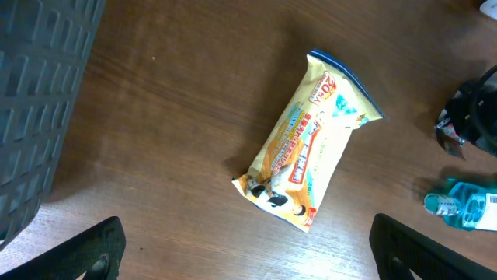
If x were measured rightward from the left edge, which of the blue bottle located at <467, 207> and the image centre would have the higher x, the centre or the object? Answer: the object
Spin the picture half a turn in its own plane. Which side of the blue bottle located at <467, 207> is the packet located at <285, 180> on then, right or left? Answer: right
